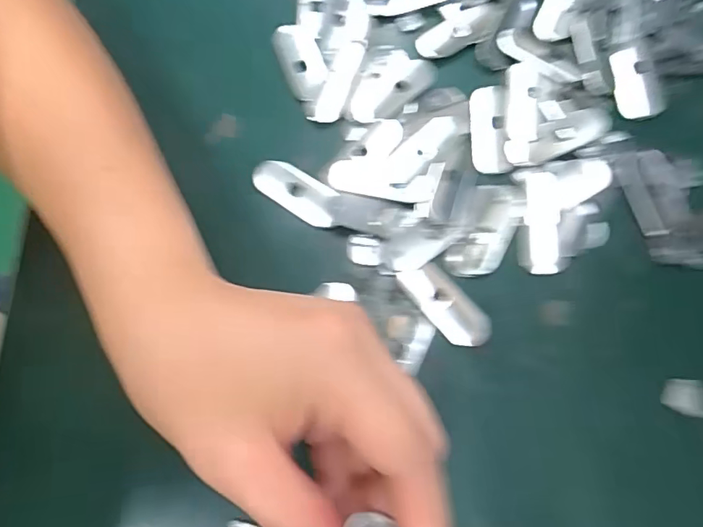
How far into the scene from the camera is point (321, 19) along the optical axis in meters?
0.298

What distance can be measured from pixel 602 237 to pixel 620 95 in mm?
84

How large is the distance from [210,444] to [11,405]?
23.9cm

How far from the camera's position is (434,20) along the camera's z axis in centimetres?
29.4

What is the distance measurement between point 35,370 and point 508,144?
0.315 m

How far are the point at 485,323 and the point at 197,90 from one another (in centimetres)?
20.3

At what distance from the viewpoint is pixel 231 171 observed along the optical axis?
0.275m

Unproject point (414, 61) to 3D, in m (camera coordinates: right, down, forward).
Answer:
(0.036, -0.114, 0.287)

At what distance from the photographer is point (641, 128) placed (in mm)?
272

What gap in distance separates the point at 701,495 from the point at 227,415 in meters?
0.221

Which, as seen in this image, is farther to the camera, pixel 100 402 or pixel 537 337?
pixel 100 402

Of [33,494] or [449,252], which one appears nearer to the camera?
[449,252]

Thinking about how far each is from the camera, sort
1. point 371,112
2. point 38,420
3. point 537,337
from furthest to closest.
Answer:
point 38,420 > point 371,112 > point 537,337

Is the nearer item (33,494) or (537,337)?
(537,337)

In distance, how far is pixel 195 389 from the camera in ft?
0.482

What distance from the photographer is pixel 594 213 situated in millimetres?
260

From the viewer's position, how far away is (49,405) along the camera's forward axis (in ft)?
1.048

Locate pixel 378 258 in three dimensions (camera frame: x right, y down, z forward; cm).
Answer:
(1.4, -0.2, 25.9)

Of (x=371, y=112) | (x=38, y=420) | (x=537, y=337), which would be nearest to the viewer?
(x=537, y=337)

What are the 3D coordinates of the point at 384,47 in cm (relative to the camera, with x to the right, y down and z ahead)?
(1.9, -12.3, 29.0)

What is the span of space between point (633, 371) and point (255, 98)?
9.53 inches

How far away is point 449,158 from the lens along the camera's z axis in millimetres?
268

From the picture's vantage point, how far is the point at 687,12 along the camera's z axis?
289mm
